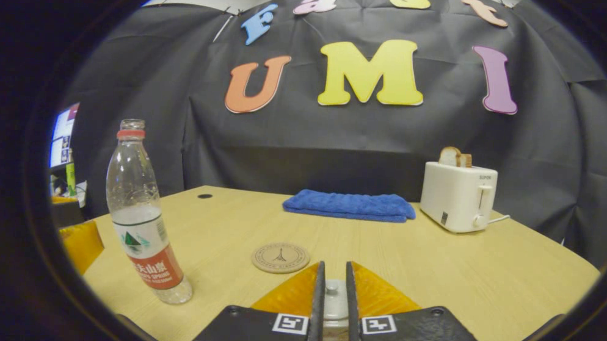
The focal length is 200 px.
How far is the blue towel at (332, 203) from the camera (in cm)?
56.3
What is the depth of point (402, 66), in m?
0.547
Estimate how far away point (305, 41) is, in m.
0.637
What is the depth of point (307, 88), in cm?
68.1
